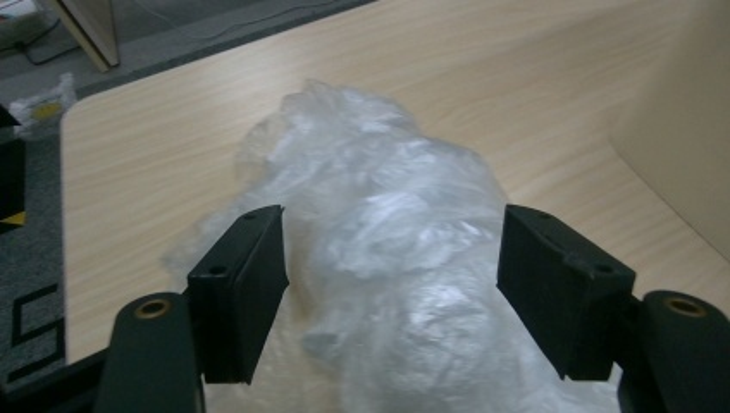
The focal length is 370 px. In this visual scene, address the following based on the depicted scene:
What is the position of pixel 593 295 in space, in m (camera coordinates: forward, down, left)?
(0.066, 0.016, -0.041)

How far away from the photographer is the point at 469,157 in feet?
0.52

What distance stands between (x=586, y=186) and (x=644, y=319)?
194 millimetres

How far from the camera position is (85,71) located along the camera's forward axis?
4.463 feet

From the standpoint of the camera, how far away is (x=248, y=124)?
277mm

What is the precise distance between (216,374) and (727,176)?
24.3 centimetres

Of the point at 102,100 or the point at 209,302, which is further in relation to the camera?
the point at 102,100

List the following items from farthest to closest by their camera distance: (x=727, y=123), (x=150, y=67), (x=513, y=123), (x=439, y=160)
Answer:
(x=150, y=67), (x=513, y=123), (x=727, y=123), (x=439, y=160)

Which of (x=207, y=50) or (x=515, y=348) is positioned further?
(x=207, y=50)

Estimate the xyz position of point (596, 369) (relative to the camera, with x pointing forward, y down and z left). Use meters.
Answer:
(0.071, 0.031, -0.045)

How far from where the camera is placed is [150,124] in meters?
0.28

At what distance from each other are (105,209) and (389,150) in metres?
0.20

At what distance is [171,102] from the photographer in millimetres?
295

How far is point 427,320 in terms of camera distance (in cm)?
12.2

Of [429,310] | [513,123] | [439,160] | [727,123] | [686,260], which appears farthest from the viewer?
[513,123]

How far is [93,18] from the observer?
4.358 ft

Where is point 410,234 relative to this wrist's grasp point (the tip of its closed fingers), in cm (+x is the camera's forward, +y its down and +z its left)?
(2.5, 0.4, -0.7)

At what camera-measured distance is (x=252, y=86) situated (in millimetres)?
299

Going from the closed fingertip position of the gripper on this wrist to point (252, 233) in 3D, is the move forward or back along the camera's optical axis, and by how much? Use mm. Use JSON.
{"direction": "back", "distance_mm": 28}

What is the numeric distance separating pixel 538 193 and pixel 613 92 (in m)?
0.12

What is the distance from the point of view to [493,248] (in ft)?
0.45

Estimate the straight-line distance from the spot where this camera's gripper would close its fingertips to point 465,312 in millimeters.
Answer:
38

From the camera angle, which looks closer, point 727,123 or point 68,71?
point 727,123

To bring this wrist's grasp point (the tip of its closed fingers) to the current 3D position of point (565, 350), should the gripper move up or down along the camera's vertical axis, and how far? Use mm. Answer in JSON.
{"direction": "down", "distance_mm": 21}

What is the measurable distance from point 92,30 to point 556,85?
1.56 meters

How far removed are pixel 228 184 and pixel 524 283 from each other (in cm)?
20.9

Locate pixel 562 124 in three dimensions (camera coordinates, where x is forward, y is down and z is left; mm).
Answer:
(258, -57, -138)
